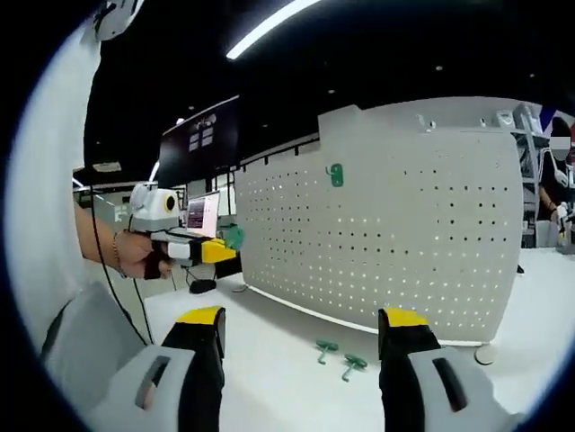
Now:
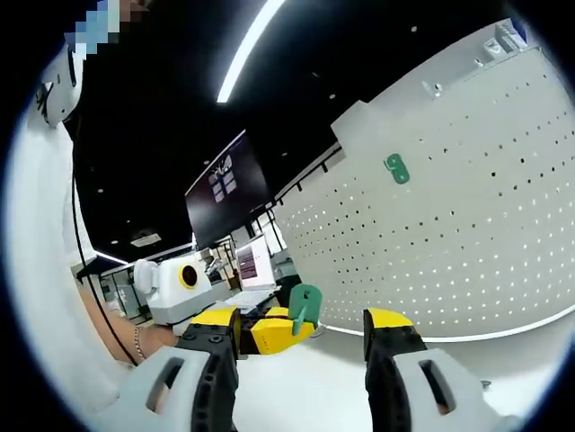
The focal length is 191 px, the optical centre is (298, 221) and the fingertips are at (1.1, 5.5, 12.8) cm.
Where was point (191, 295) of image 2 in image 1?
[167, 216]
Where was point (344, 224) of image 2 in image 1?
[290, 208]
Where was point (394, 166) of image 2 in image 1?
[334, 173]
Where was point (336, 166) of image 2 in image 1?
[307, 154]
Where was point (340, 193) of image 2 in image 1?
[299, 176]
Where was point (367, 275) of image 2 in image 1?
[298, 259]
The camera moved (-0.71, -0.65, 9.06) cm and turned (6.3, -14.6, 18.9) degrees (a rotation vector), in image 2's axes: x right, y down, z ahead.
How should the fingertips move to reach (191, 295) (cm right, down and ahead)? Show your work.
Match in image 1: (167, 216)
Lens distortion: too large to triangulate
Depth ≈ 15.2 cm
Right of the camera ≈ -10.2 cm
Down from the camera ≈ 7.2 cm
From the fingertips = (right, down, depth) − fingertips = (-10.2, 7.2, 15.2) − (1.1, 5.5, 12.8) = (-11.3, 1.7, 2.4) cm
Between the fingers? no
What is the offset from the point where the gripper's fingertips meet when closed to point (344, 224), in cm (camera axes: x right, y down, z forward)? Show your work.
Match in image 1: (290, 208)
Lens distortion: small
Without the rotation = (290, 208) rotated by (-6.3, 14.6, -18.9) degrees = (338, 224)
Disparity in x = 338 − 344 = -6 px, too small to triangulate
Depth ≈ 35.1 cm
Right of the camera ≈ 8.7 cm
Down from the camera ≈ 0.6 cm
From the fingertips = (right, down, depth) − fingertips = (8.7, 0.6, 35.1) − (1.1, 5.5, 12.8) = (7.6, -4.9, 22.3) cm
Between the fingers? no
